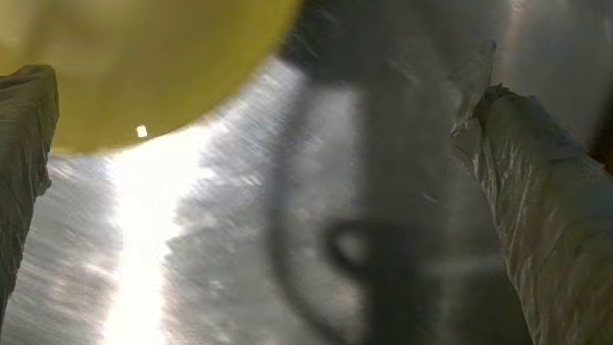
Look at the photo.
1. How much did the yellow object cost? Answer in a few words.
Can't tell from the photo.
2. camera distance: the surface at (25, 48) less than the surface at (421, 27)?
Yes
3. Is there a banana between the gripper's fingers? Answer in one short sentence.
No, there is no banana between the fingers.
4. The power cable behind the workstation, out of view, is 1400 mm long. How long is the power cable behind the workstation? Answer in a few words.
1400 mm
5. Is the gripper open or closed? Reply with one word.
Open
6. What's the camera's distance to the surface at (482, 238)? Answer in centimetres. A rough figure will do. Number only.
24
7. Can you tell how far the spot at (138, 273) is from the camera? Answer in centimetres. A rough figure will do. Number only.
23
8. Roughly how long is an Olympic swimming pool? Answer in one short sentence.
An Olympic swimming pool is 50 metres long.
